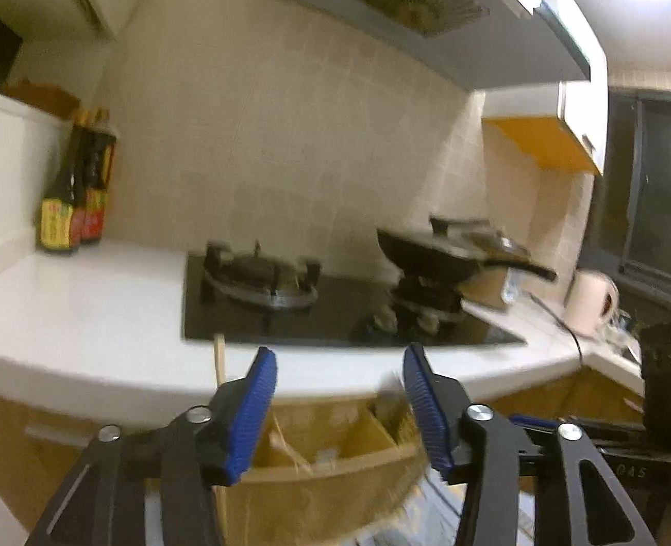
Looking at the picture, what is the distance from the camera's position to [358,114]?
33.18 inches

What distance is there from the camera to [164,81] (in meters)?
0.600

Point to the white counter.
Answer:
(57, 305)

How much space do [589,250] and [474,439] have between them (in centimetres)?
184.7

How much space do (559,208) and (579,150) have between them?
37.9 cm

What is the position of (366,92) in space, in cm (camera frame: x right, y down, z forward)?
(8.8, -53.4, 82.9)

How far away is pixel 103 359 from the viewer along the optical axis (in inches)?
9.12

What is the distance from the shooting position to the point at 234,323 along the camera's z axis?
0.398m

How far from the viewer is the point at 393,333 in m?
0.516

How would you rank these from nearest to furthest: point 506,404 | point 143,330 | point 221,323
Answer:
point 143,330 < point 221,323 < point 506,404

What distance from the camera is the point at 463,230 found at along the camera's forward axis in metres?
0.987

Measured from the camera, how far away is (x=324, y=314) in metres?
0.528

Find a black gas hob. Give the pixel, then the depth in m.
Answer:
(341, 315), 0.551 m

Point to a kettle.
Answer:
[590, 302]

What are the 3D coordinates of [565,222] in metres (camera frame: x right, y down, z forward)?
(1.072, -0.239, 1.189)

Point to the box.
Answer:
[331,454]

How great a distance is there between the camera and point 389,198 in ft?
3.168

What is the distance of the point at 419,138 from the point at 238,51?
620 millimetres

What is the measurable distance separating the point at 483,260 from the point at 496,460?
628 millimetres

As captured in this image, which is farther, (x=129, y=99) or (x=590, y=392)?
(x=590, y=392)

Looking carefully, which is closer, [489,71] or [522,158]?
[489,71]
